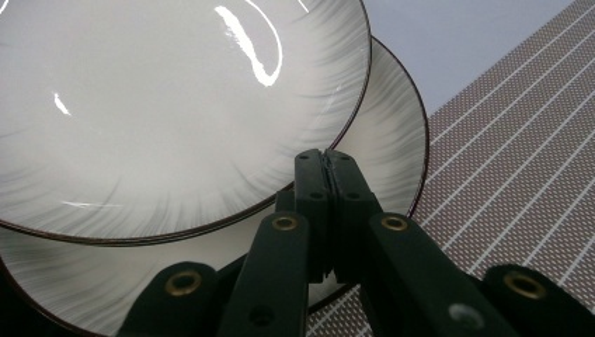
**Question:** Compared with the spot at [327, 266], is the brown striped mat at pixel [521, 118] closer to the camera?
[a] Yes
[b] No
**Answer:** [b] No

**Question:** Give an estimate of the distance between the brown striped mat at pixel [521, 118] and the spot at [141, 167].
[a] 57.8 cm
[b] 20.6 cm
[c] 34.5 cm
**Answer:** [b] 20.6 cm

**Question:** At what distance from the camera does the spot at [288, 24] appear?
[a] 4.1 cm
[b] 40.3 cm
[c] 18.7 cm
[d] 8.7 cm
**Answer:** [c] 18.7 cm

**Question:** Let me know the depth of the spot at [386, 166].
[a] 13.7 cm
[b] 55.3 cm
[c] 27.6 cm
[d] 6.9 cm
**Answer:** [a] 13.7 cm

**Question:** Of the spot at [141, 167] and the spot at [553, 277], which is a longer way from the camera?
[a] the spot at [553, 277]
[b] the spot at [141, 167]
**Answer:** [b] the spot at [141, 167]

**Question:** What depth does the camera see the spot at [423, 21] at?
[a] 31.7 cm
[b] 21.6 cm
[c] 46.5 cm
**Answer:** [b] 21.6 cm

